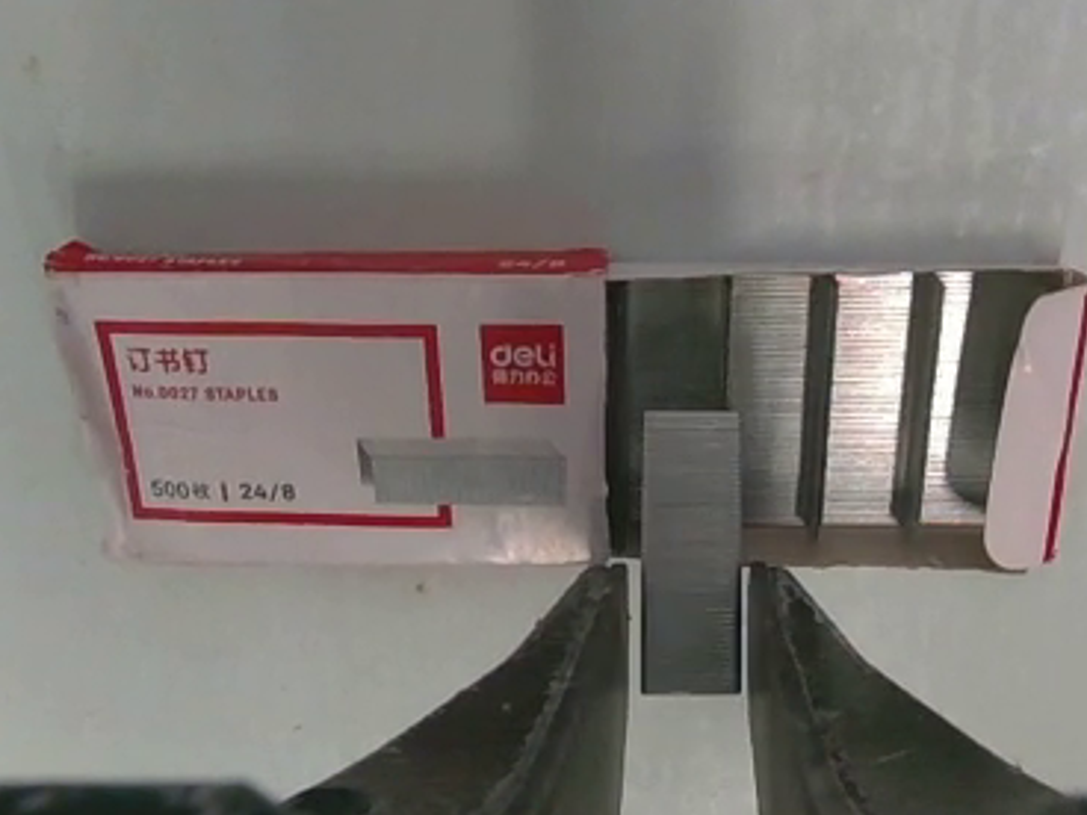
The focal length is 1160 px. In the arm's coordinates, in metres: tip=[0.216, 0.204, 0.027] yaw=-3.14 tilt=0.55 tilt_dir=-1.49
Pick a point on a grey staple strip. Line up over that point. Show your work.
Grey staple strip: at (692, 447)
Spot straight below the gripper: (686, 591)
Error right in the image ~ 0.001 m
Error up in the image ~ 0.019 m
Image right, in the arm's axes = (cos(yaw), sin(yaw)) = (cos(-3.14), sin(-3.14)) = (-1.000, -0.002)
Image up, in the arm's axes = (-sin(yaw), cos(yaw)) = (0.002, -1.000)
Move = error right * image right + error up * image up = 0.001 * (-1.000, -0.002) + 0.019 * (0.002, -1.000) = (-0.001, -0.019) m
Goal = tip + move = (0.216, 0.204) + (-0.001, -0.019) = (0.215, 0.185) m
Distance to move = sqrt((-0.001)**2 + (-0.019)**2) = 0.019 m
Lined up before moving (within 0.02 m)? 0.019 < 0.02, so yes
